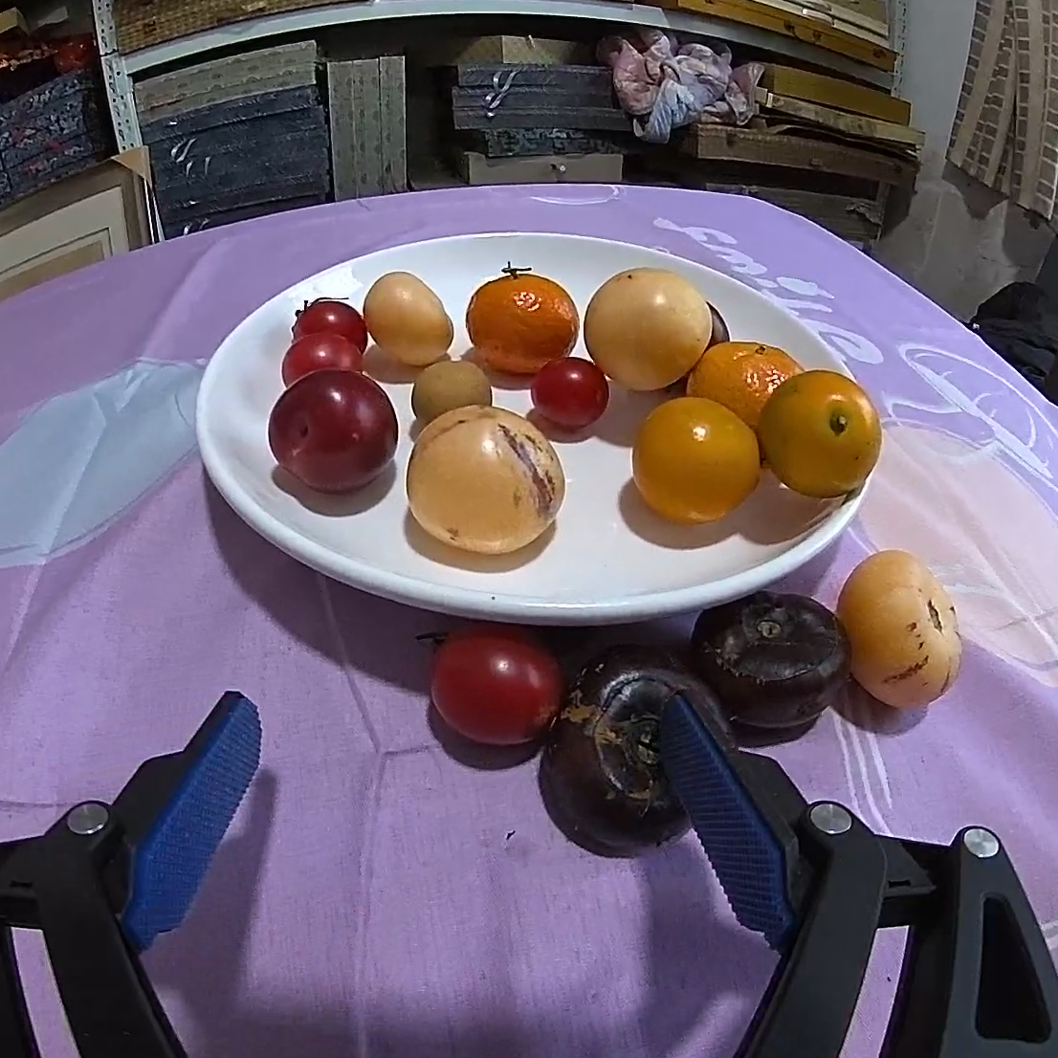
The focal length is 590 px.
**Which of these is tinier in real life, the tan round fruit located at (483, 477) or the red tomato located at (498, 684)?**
The red tomato.

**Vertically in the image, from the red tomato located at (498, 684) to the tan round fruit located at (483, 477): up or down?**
Up.

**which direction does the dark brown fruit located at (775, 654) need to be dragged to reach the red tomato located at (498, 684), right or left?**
Left.

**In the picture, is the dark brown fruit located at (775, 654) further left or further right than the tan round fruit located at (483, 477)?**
Right.

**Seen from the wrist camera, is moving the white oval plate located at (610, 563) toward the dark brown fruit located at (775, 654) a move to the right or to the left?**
Right.

